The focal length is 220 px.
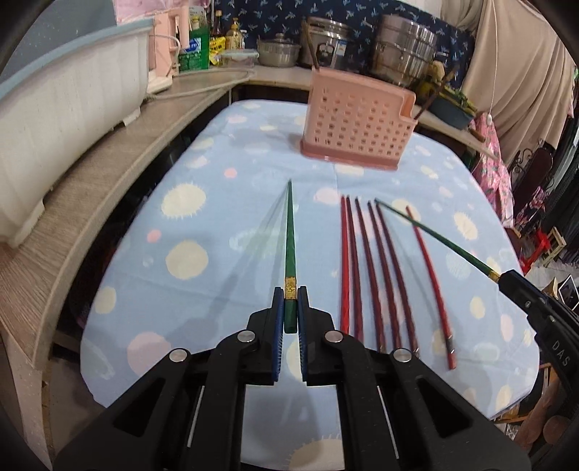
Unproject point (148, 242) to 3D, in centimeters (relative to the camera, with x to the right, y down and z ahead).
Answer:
(-16.5, 0.9, 22.1)

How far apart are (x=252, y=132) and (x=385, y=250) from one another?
31.7 cm

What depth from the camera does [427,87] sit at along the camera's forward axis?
0.702m

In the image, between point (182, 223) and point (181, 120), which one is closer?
point (182, 223)

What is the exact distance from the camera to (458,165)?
46.5cm

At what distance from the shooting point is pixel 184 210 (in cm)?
25.7

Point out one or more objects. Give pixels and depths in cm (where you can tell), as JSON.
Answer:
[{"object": "white tub", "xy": [62, 101]}, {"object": "blue dotted cloth", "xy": [217, 217], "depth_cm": 25.5}, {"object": "pink perforated utensil basket", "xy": [356, 125], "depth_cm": 30.6}, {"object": "wooden counter", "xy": [91, 188]}, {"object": "green chopstick", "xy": [290, 246]}]

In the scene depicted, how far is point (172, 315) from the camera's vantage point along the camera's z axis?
0.178m

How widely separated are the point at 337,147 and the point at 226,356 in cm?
34.5

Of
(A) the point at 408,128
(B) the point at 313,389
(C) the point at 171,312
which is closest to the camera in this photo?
(B) the point at 313,389

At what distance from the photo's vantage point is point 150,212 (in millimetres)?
248

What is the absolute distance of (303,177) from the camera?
320mm

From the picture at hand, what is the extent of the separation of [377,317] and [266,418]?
0.461ft

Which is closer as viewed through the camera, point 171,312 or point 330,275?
point 171,312

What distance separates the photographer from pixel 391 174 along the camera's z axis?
1.175 feet

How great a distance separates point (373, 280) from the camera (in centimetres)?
22.3

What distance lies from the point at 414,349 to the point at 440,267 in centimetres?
12.5

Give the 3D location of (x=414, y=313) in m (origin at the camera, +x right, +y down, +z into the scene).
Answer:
(0.135, 0.086, 0.205)
